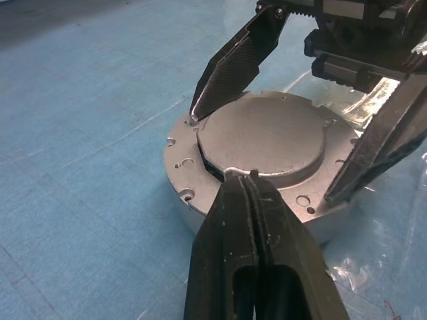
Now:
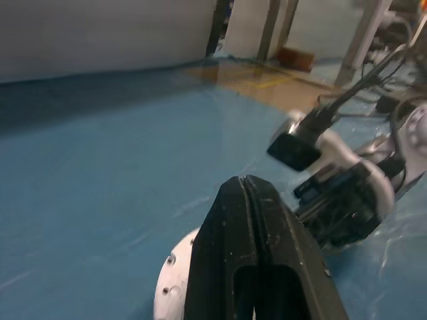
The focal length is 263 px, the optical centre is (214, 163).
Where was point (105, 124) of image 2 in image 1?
[85, 36]
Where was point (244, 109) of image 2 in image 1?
out of view
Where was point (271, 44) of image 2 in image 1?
out of view
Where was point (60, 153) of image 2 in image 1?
[38, 71]
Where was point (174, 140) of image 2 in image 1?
[165, 38]
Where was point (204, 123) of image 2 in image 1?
[199, 16]
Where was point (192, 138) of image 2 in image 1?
[186, 32]
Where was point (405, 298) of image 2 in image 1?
out of view
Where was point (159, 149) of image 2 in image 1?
[149, 49]
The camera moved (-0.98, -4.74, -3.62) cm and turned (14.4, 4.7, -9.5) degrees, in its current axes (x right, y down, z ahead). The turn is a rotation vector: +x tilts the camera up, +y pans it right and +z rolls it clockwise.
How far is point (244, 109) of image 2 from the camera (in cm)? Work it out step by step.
Match in image 1: out of view, so can't triangulate
Estimated depth ≈ 52.6 cm
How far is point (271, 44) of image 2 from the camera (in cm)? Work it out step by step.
Match in image 1: out of view, so can't triangulate
Estimated depth ≈ 100.5 cm
